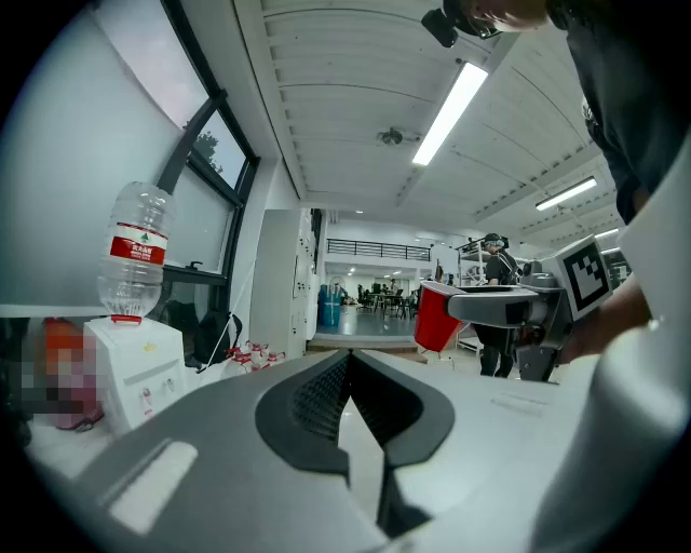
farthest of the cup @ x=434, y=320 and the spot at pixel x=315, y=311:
the spot at pixel x=315, y=311
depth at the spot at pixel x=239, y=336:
1.21 m
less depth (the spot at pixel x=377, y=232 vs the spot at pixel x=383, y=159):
the spot at pixel x=383, y=159
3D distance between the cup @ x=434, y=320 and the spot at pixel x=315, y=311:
2.49 m
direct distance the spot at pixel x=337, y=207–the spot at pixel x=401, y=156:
1.37 m
